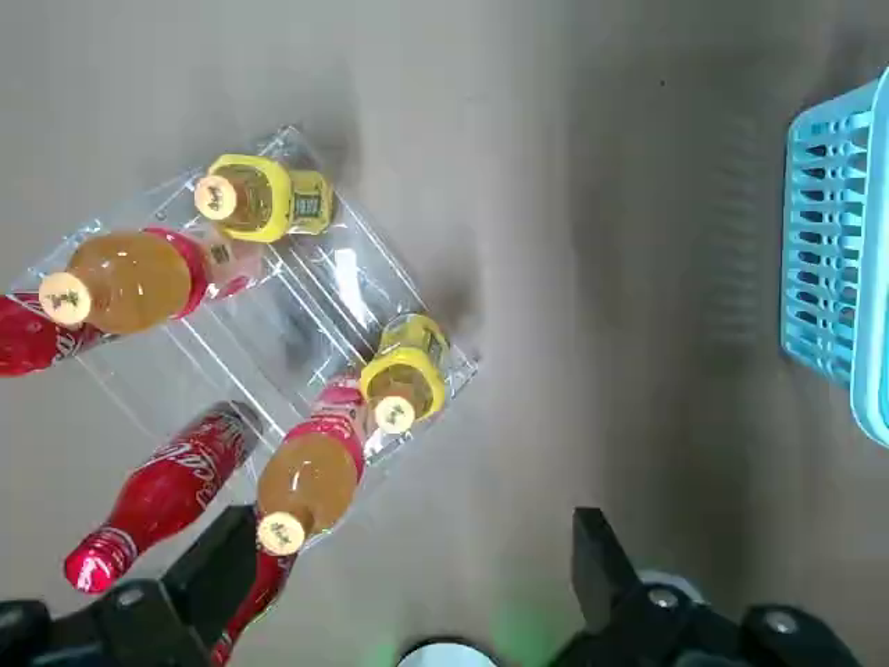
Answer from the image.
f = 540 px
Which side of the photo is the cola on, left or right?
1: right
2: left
2
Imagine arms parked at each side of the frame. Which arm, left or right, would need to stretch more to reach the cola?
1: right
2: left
1
